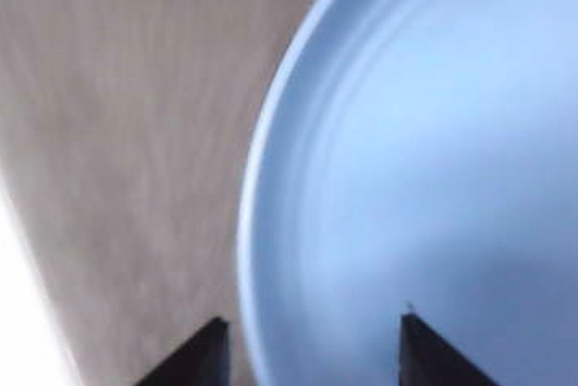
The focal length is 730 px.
the blue plate at (557, 153) along-axis offset from fingertips (cm) = 7.8
sideways and up-down TCP shift to the blue plate at (557, 153) (cm) = right by 6.4 / up by 0.5
